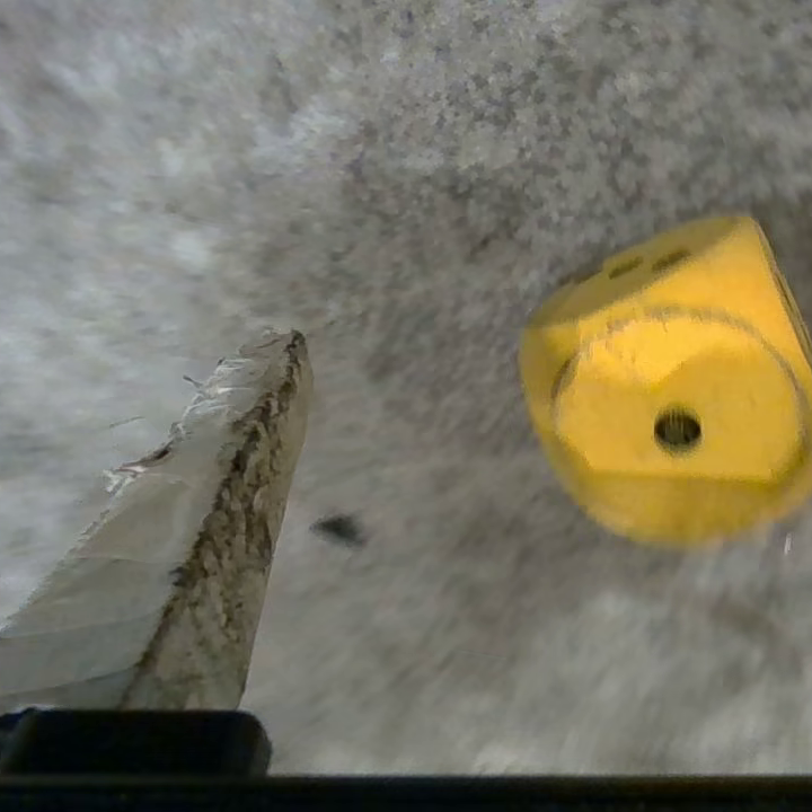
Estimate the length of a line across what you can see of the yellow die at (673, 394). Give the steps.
True size ≈ 4.9 cm
Edge pixels: (544, 449), (808, 339)
Apparent size = sqrt((808 - 544)^2 + (449 - 339)^2) = 286 px
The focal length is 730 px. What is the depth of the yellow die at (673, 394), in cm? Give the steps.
Depth = focal length * true size / apparent size = 730 * 4.9 / 286 = 12.5 cm
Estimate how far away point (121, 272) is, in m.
0.208
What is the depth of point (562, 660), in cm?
22.6
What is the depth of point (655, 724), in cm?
22.7
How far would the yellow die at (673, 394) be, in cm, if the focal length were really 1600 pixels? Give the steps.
Depth = focal length * true size / apparent size = 1600 * 4.9 / 286 = 27.4 cm
